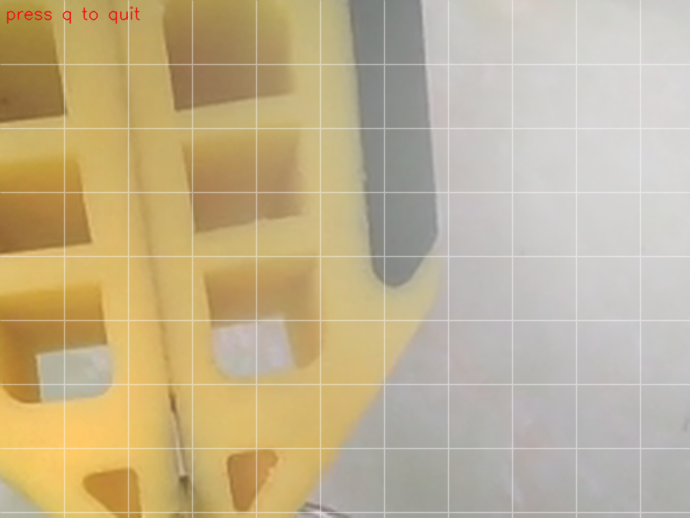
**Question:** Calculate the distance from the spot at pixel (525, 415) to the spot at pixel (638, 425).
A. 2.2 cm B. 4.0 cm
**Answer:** B. 4.0 cm

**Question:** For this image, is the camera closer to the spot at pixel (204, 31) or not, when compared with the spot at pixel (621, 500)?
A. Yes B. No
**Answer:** A. Yes

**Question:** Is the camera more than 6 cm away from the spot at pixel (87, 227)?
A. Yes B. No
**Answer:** A. Yes

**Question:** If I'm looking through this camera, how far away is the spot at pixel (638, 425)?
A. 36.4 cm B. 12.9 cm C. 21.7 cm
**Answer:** A. 36.4 cm

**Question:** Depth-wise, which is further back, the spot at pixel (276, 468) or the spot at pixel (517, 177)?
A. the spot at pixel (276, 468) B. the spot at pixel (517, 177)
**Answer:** B. the spot at pixel (517, 177)

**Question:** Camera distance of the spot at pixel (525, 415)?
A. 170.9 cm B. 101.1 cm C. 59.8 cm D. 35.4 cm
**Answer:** D. 35.4 cm

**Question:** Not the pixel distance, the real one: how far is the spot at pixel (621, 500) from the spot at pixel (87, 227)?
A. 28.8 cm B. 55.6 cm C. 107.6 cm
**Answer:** A. 28.8 cm

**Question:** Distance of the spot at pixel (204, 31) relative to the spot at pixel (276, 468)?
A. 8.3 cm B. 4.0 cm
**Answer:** B. 4.0 cm

